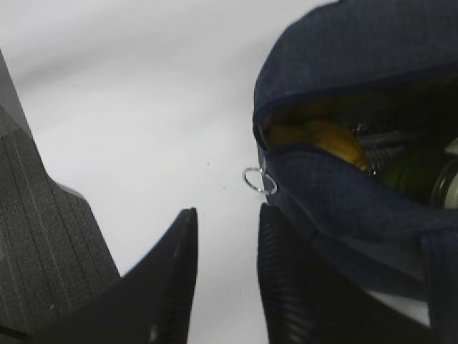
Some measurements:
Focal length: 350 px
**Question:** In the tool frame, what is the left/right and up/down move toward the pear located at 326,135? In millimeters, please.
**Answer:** In gripper coordinates, pointing the fingers straight at the pear located at 326,135 calls for a shift of 88 millimeters right and 32 millimeters down.

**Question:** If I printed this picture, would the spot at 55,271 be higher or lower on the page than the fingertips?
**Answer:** In the picture, the spot at 55,271 appears lower than the fingertips.

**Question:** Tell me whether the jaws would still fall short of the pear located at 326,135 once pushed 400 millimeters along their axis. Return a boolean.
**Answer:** false

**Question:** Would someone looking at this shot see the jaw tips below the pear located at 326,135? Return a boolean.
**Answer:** True.

